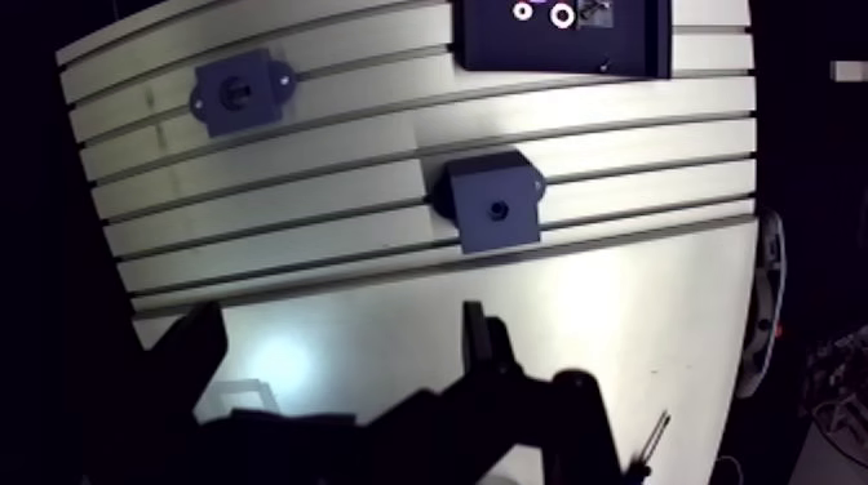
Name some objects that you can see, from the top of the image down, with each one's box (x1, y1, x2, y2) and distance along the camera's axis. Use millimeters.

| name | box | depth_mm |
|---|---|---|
| dark blue block | [190, 49, 296, 137] | 455 |
| dark blue block | [446, 151, 544, 254] | 437 |

